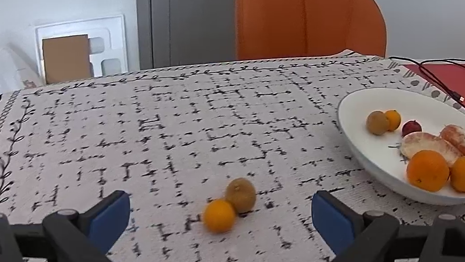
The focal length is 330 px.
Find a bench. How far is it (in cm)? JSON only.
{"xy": [159, 131], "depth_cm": 35.8}
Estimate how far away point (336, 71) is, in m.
0.524
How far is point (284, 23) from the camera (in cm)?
79.4
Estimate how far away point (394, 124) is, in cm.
35.6
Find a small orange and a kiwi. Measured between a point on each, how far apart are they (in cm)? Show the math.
Small orange: at (220, 215), depth ~ 24.0 cm
Kiwi: at (240, 195), depth ~ 25.5 cm
Difference across the image ~ 2.0 cm
Depth difference = 25.5 - 24.0 = 1.5 cm
Straight-line distance = sqrt(difference across the image**2 + depth difference**2) = sqrt(2.0**2 + 1.5**2) = 2.5 cm
